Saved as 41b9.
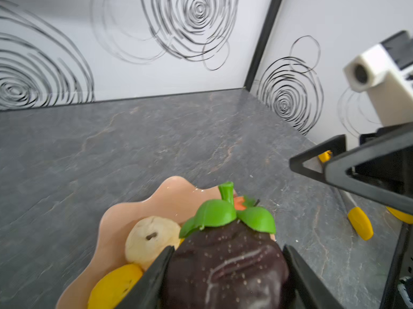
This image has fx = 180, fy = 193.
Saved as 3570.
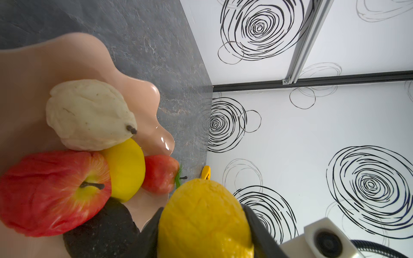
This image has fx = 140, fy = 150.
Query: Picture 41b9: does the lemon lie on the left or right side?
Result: left
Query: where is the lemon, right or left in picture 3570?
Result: left
